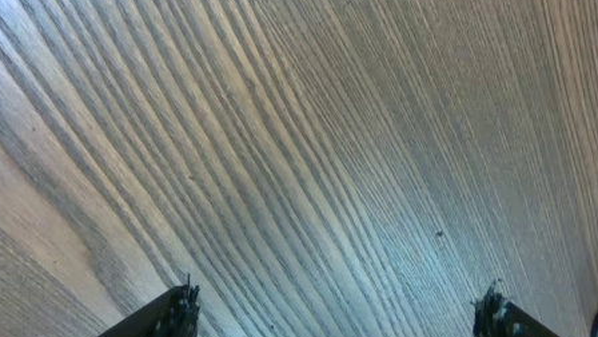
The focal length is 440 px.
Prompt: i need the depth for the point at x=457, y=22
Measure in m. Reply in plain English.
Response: From the lens, the point at x=457, y=22 is about 0.193 m away.

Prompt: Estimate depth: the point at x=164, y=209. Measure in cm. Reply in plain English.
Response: From the lens, the point at x=164, y=209 is about 21.8 cm away.

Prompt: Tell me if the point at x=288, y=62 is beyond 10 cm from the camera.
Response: Yes

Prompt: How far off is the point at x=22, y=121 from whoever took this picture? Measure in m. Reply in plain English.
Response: The point at x=22, y=121 appears at a camera distance of 0.192 m.

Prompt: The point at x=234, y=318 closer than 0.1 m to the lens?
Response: No

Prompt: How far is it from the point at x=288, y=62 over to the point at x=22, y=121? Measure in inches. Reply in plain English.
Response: The distance from the point at x=288, y=62 to the point at x=22, y=121 is 4.5 in.

